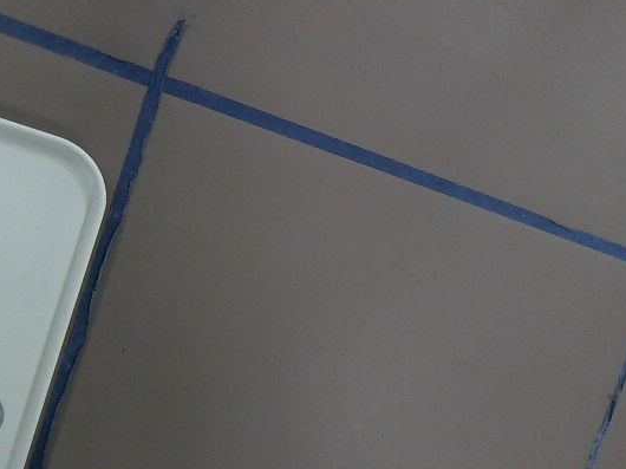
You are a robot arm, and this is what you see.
So which is further, the spot at pixel <606, 246> or the spot at pixel <143, 429>? Tell me briefly. Answer: I think the spot at pixel <606, 246>.
Work out how far the spot at pixel <190, 212> is from the spot at pixel <86, 397>. Tell me briefly. Answer: About 13.2 cm apart.
I want to know how far the spot at pixel <469, 268> is from the camera. Tell me briefly. Answer: Maybe 39.4 cm.
camera to the spot at pixel <190, 212> distance pls
Tell me briefly. Answer: It's 34.0 cm away.
